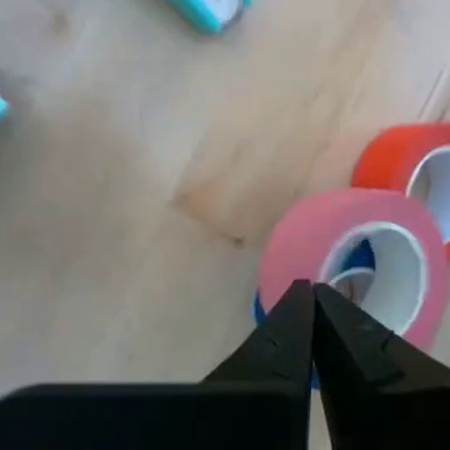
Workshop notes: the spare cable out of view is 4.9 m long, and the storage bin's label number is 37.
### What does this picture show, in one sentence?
A dark gripper is positioned over a light wooden-looking surface beside a cluster of colorful rolls that look like tape.

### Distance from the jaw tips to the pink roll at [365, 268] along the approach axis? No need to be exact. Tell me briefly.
Looks like 42mm.

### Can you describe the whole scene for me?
Several colorful rolls that look like tape rest on a pale, wood-like surface, with pink, orange-red and blue ones grouped on the right. Part of a teal object shows at the top edge and a bit more teal at the left edge. The dark shape of a gripper reaches in from the bottom.

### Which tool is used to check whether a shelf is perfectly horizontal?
A spirit level is used to check whether a shelf is horizontal.

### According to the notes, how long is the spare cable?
4.9 m

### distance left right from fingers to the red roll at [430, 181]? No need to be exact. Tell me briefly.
Best guess: 65mm to the right.

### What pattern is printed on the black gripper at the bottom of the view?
No pattern; it's plain black.

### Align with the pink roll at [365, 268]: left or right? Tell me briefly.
Right, as far as I can tell.

